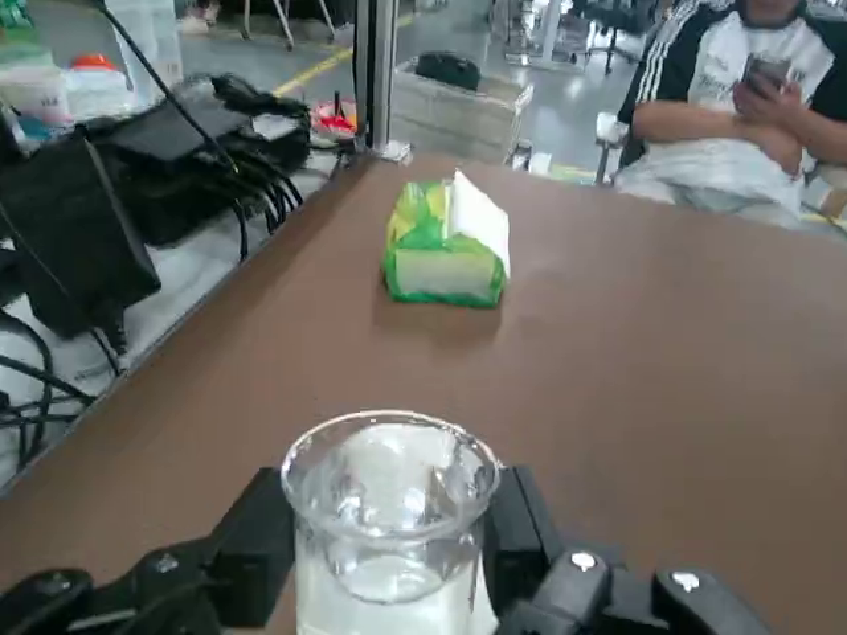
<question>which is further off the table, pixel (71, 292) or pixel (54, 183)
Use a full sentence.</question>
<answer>The one that's higher is pixel (54, 183).</answer>
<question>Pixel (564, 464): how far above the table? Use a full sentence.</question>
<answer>Pixel (564, 464) is 0.0 centimeters above the table.</answer>
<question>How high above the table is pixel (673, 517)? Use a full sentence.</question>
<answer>Relative to the table, the height of pixel (673, 517) is 0.0 centimeters.</answer>
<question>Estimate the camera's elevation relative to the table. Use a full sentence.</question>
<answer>The camera is 28.7 centimeters above the table.</answer>
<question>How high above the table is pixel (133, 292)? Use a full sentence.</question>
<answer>Measured up from the table, pixel (133, 292) is at 1.9 centimeters.</answer>
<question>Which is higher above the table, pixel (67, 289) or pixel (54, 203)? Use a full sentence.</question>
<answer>Of pixel (67, 289) and pixel (54, 203), pixel (54, 203) is higher.</answer>
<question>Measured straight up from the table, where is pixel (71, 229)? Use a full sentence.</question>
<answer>Relative to the table, the height of pixel (71, 229) is 6.2 centimeters.</answer>
